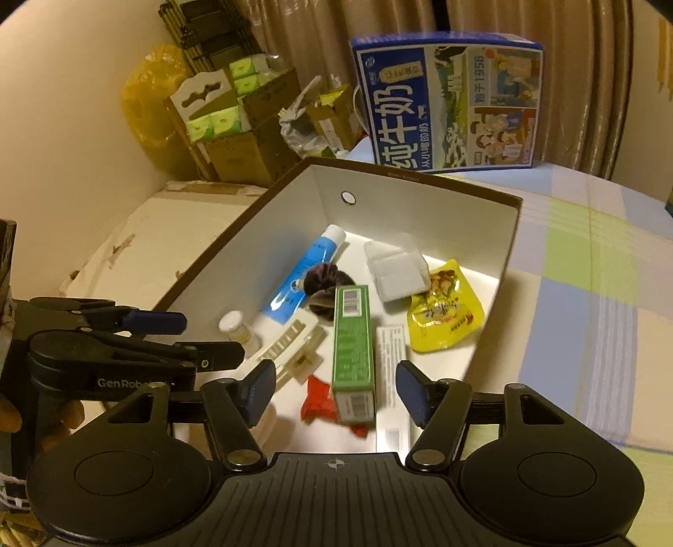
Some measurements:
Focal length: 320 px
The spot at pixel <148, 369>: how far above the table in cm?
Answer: about 19.0 centimetres
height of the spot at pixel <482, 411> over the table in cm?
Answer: about 19.3 centimetres
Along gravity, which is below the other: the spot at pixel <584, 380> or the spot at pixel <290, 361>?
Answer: the spot at pixel <584, 380>
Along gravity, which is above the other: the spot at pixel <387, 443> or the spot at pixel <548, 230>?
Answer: the spot at pixel <387, 443>
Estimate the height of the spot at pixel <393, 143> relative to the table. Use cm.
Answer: about 7.2 centimetres
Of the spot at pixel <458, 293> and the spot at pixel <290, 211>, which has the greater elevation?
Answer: the spot at pixel <290, 211>
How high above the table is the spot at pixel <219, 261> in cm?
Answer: about 10.5 centimetres
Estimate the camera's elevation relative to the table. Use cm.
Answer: about 28.4 centimetres
